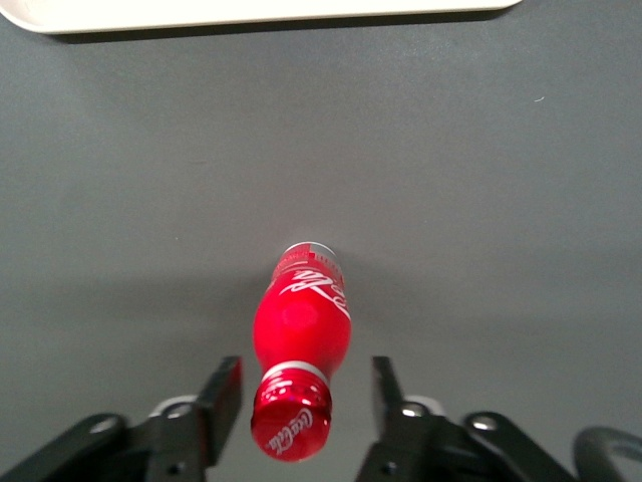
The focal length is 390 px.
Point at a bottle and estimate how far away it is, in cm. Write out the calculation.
Position in the image: (302, 321)
Edges: (255, 350), (345, 353)
Span in pixels = sqrt((345 - 255)**2 + (353 - 350)**2) = 90 px
Physical span ~ 3.9 cm
Depth = focal length * physical span / span in pixels = 390 * 3.9 / 90 = 16.9 cm
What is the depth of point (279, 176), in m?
0.29
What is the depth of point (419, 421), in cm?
9.9
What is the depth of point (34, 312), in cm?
31.1
